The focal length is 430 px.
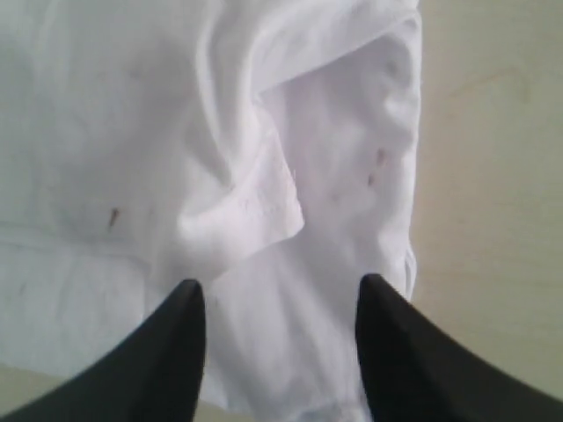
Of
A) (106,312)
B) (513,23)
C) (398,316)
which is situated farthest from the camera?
(106,312)

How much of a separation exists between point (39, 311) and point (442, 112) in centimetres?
19.0

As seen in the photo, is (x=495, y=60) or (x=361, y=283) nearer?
(x=361, y=283)

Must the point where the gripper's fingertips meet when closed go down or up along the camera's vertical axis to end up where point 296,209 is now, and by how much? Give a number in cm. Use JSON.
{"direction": "up", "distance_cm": 2.7}

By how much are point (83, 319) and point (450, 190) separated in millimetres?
162

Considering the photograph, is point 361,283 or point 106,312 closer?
point 361,283

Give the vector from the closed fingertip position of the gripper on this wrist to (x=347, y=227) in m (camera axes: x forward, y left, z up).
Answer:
(0.045, -0.024, 0.020)

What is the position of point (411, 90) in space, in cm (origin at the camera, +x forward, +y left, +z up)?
(15.1, -4.6, 3.5)

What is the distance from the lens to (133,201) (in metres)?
0.17

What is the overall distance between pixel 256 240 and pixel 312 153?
3.9 cm

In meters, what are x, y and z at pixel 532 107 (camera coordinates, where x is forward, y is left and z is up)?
(0.153, -0.089, 0.029)

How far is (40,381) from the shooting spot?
0.20 metres

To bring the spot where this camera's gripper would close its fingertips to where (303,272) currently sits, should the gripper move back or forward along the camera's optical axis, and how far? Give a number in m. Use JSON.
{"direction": "forward", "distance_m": 0.051}

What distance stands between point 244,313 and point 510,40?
14.1 centimetres

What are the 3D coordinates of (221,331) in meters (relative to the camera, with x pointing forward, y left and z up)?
(0.177, 0.024, -0.057)

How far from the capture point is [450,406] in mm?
62

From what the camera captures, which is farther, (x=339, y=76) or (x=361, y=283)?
(x=339, y=76)

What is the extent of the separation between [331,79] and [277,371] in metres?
0.12

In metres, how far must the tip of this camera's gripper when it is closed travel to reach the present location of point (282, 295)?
0.05

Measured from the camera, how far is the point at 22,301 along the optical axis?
19.6 centimetres

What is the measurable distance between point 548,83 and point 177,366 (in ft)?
0.49

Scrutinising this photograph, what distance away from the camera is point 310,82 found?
16.1cm

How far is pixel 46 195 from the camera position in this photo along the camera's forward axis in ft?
0.61

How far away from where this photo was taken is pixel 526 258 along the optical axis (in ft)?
0.52

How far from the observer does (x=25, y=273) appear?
0.19 m

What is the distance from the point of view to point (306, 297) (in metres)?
0.17

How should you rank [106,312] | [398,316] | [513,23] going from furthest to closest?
[106,312] → [513,23] → [398,316]
